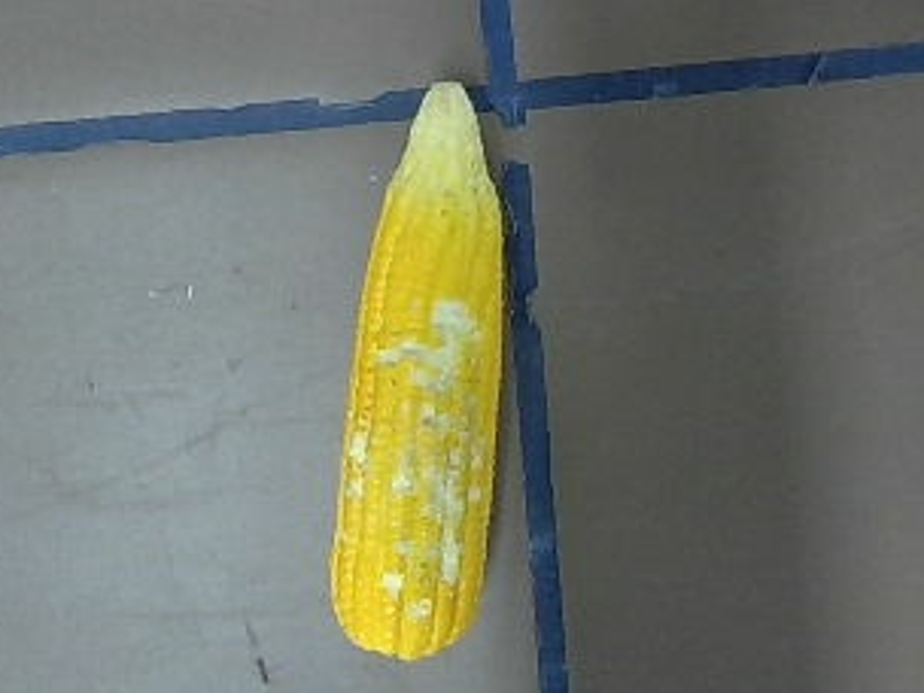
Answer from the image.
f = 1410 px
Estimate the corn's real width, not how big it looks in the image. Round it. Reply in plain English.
For the corn, the width is 2 inches.
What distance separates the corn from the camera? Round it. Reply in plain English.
Measured from the camera, the corn is 18 inches away.
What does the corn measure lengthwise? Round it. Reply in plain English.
Measured end to end, the corn is approximately 7 inches.
